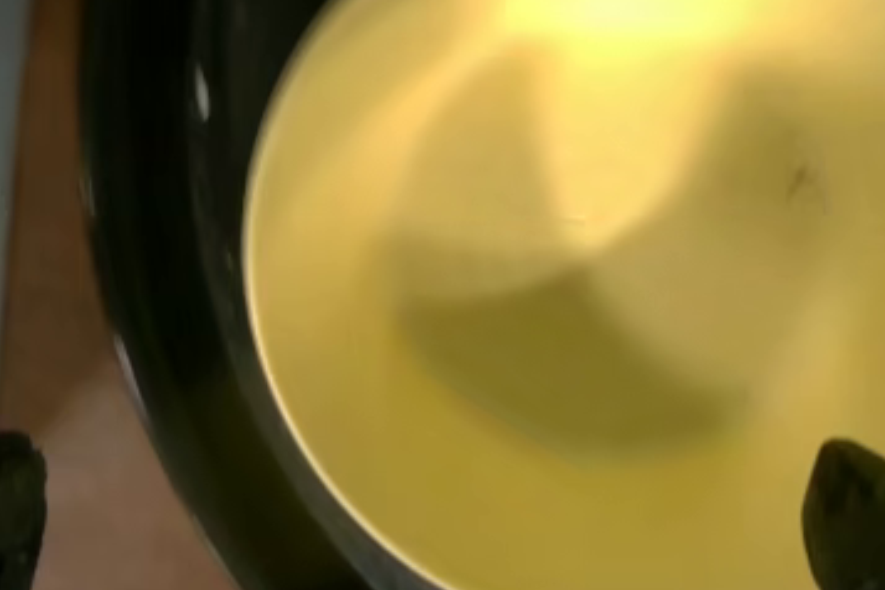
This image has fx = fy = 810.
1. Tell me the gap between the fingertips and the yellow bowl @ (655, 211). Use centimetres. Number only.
9.5
